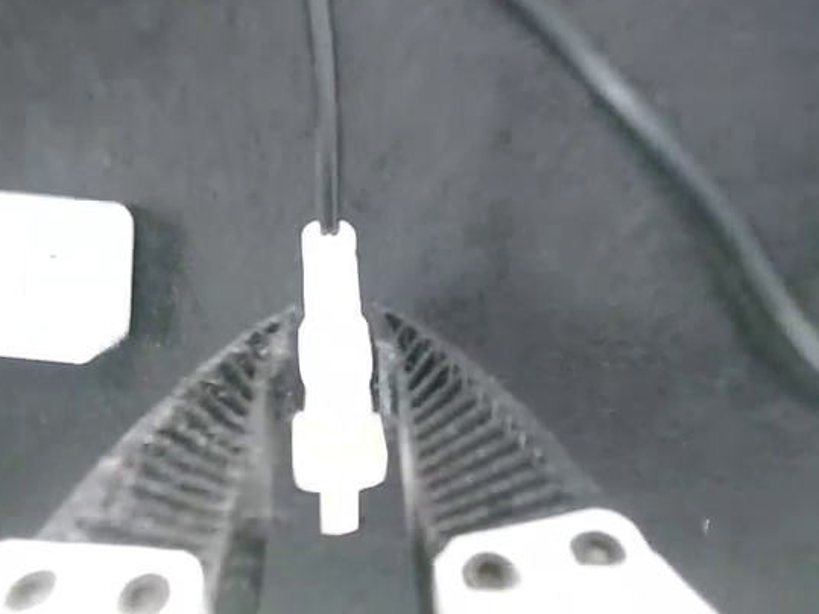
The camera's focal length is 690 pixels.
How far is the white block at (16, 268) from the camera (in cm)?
14.4
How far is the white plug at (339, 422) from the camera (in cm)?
12.2
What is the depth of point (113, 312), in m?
0.143
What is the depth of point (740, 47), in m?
0.149
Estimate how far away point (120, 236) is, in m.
0.145
